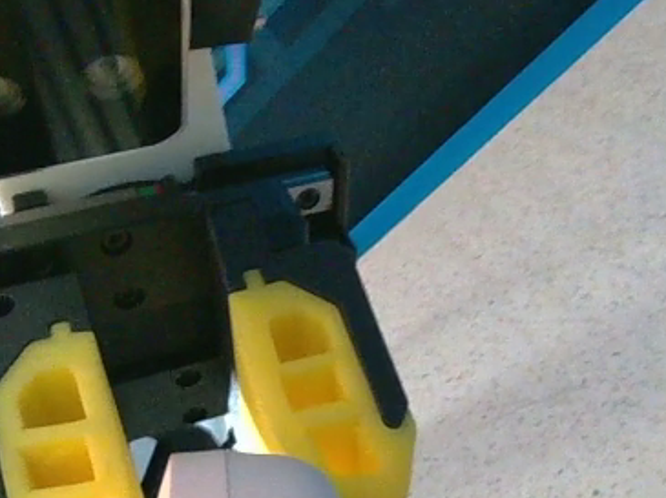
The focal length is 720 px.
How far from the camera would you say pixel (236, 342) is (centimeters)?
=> 13.2 centimeters
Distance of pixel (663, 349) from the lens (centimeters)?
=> 45.6 centimeters
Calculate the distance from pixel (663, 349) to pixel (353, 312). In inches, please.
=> 15.1 inches
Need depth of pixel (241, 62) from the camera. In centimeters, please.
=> 72.2 centimeters
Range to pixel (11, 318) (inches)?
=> 5.1 inches
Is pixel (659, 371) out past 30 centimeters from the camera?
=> yes
